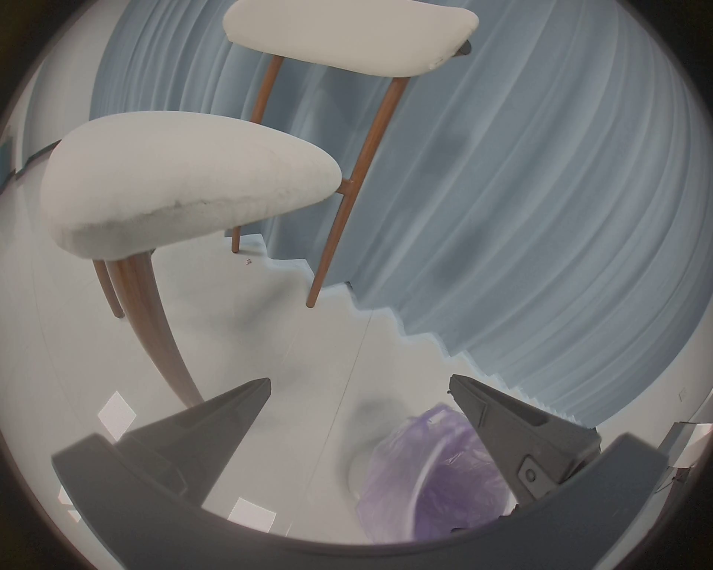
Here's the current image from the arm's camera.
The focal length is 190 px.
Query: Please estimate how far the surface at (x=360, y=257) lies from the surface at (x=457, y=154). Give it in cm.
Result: 41.6 centimetres.
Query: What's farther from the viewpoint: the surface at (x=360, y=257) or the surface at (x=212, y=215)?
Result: The surface at (x=360, y=257).
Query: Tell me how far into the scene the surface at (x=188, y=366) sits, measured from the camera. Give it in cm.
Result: 32.2 centimetres.
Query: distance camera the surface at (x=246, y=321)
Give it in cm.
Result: 46.9 centimetres.
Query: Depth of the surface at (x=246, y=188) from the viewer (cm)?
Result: 8.9 centimetres.
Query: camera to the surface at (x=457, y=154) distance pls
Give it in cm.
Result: 35.3 centimetres.
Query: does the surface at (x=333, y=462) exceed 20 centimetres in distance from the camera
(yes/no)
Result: Yes.
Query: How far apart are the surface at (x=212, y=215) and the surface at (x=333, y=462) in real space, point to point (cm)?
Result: 48.2 centimetres.
